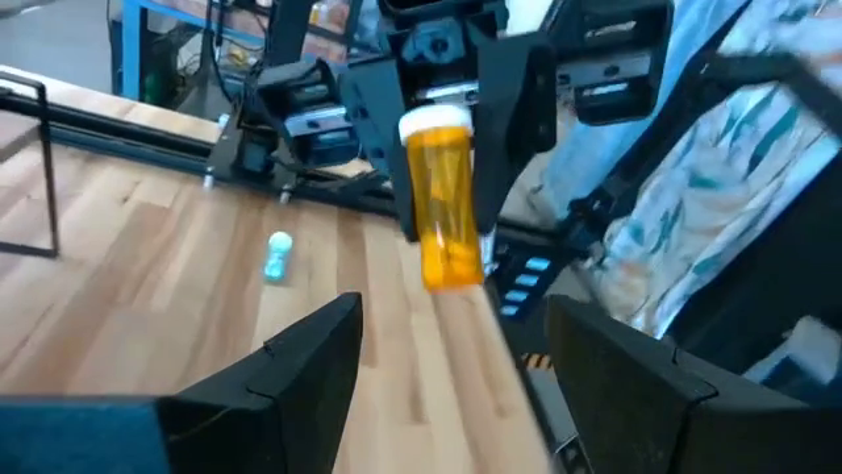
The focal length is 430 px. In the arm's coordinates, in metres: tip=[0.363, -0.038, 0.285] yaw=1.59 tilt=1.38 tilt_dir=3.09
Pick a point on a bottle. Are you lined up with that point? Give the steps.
Bottle: pixel (437, 125)
Where the gripper would land if lowered straight down: below the image
Gap right in the image ≈ -0.017 m
Gap up in the image ≈ 0.055 m
Image right, in the arm's axes = (cos(yaw), sin(yaw)) = (cos(1.59), sin(1.59)) = (-0.019, 1.000)
Image up, in the arm's axes = (-sin(yaw), cos(yaw)) = (-1.000, -0.019)
Move = gap right · image right + gap up · image up = -0.017 · (-0.019, 1.000) + 0.055 · (-1.000, -0.019) = (-0.055, -0.018) m
Target = tip + move = (0.363, -0.038) + (-0.055, -0.018) = (0.308, -0.056) m
Length of the move = √((-0.055)² + (-0.018)²) = 0.058 m
Lined up (within 0.02 m)? 0.058 ≥ 0.02, so no
